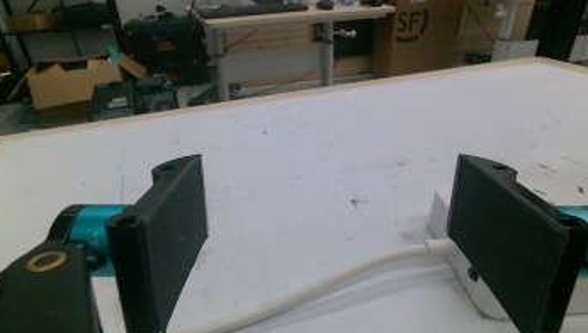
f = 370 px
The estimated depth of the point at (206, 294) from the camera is 212 millimetres.
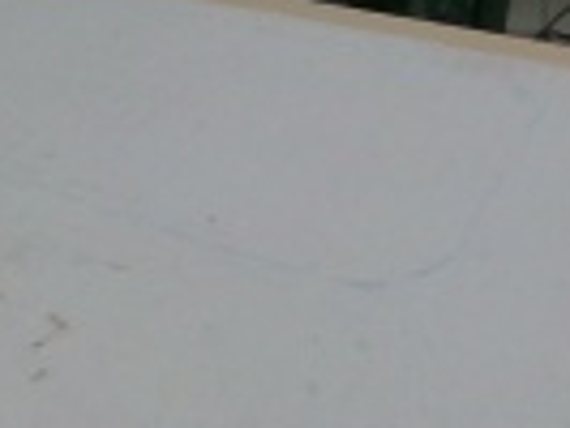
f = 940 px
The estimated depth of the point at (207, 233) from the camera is 300 millimetres.
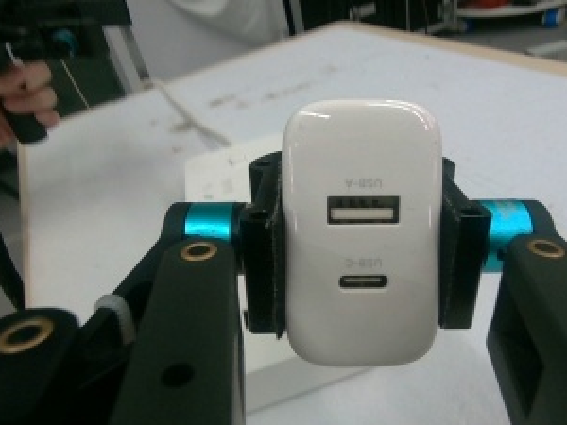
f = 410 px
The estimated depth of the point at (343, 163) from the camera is 87 millimetres.
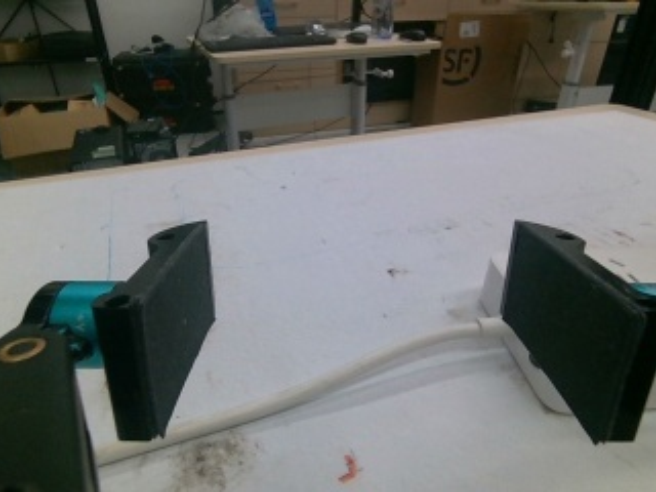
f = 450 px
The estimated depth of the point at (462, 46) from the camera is 2457 millimetres.
